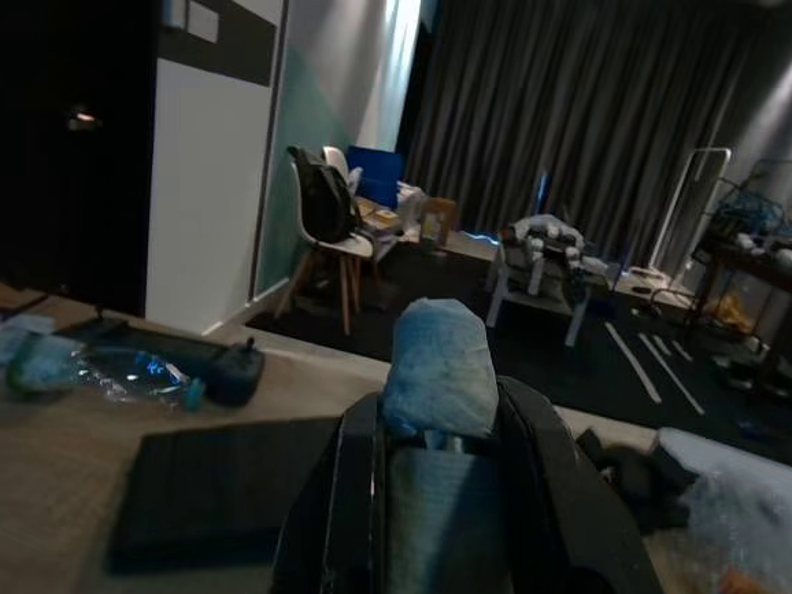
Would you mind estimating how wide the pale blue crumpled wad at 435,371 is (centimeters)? 1.9 centimeters
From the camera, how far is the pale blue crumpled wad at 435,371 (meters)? 0.097 meters
